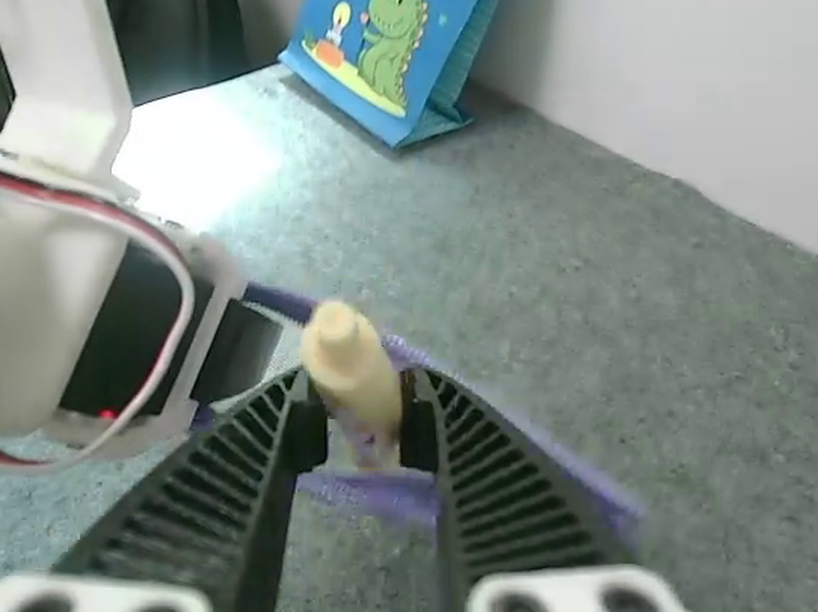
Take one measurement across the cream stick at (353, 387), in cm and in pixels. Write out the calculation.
Real size ≈ 1.4 cm
Opposite edges: (324, 403), (393, 366)
Apparent size = √((393 − 324)² + (403 − 366)²) = 78 px
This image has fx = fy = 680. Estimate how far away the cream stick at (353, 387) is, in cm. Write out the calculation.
Distance = focal length × real size ÷ apparent size = 680 × 1.4 ÷ 78 = 12.2 cm
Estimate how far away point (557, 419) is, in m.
0.36
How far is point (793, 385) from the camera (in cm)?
37.6
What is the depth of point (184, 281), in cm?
17.9
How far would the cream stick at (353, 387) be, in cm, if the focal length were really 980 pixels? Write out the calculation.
Distance = focal length × real size ÷ apparent size = 980 × 1.4 ÷ 78 = 17.6 cm
